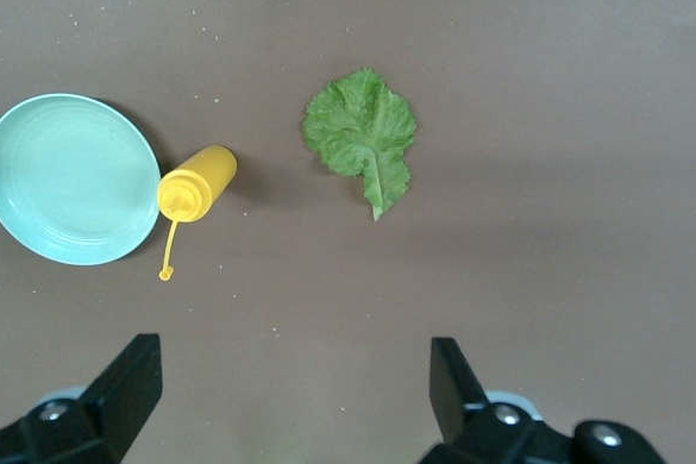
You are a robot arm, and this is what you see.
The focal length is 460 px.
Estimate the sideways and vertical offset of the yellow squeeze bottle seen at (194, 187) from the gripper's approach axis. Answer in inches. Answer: 4.0 to the left, then 1.1 up
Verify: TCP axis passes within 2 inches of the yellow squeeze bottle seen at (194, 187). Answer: No
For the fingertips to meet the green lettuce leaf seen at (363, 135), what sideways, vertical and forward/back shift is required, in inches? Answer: 2.0 to the right, then 2.7 up, then 14.4 forward
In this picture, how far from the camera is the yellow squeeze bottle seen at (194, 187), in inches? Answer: 15.2
